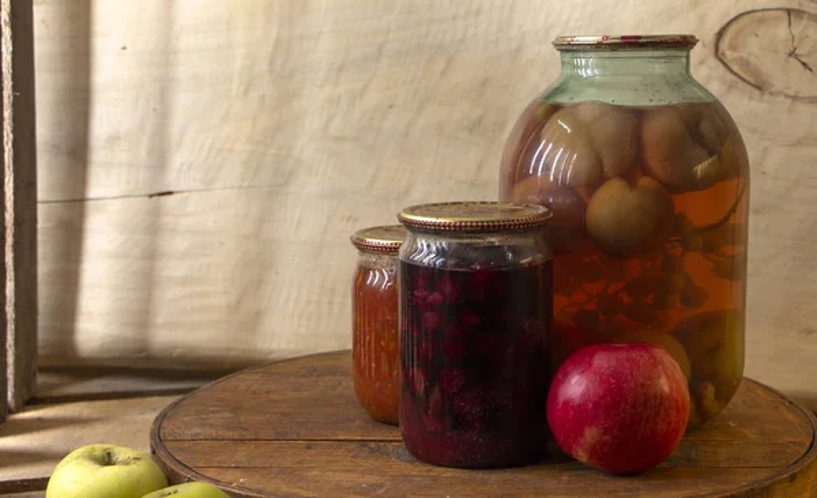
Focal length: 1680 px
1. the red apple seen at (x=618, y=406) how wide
3.1 inches
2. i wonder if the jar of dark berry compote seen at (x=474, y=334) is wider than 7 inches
no
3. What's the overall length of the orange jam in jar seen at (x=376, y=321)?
4.8 inches
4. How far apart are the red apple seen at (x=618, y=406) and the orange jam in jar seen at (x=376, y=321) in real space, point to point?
7.5 inches
